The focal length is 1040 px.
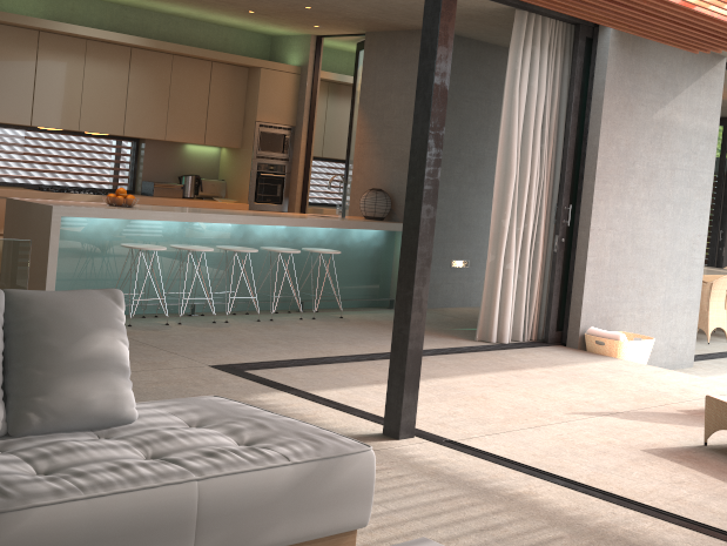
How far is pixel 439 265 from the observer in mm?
11281

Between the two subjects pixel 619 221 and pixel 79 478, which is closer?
pixel 79 478

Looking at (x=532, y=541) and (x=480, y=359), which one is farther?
(x=480, y=359)

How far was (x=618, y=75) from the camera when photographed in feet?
30.7

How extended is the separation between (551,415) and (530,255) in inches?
120

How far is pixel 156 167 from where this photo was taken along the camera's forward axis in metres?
11.7

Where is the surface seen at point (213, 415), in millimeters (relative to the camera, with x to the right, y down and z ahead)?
(-582, 548, 4055)

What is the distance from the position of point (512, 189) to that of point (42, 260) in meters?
3.98

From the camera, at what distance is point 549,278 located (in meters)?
9.64

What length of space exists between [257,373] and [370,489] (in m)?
3.27

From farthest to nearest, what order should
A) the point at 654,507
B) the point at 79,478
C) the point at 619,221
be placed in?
the point at 619,221 → the point at 654,507 → the point at 79,478

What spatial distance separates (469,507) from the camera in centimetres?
451

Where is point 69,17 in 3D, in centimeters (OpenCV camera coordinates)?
(-308, -268, 1071)

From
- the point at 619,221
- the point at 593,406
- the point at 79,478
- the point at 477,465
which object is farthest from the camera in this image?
the point at 619,221

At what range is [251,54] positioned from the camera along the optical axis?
40.7ft

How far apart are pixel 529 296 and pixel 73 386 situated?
6371 mm

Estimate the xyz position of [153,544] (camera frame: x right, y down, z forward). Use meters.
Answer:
(-0.63, 0.81, 3.15)

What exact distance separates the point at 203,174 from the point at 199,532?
9226mm

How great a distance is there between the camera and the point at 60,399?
3570mm

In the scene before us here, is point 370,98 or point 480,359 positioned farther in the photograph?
point 370,98

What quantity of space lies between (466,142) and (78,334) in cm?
813

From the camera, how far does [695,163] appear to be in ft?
34.6

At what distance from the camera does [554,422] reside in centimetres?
641
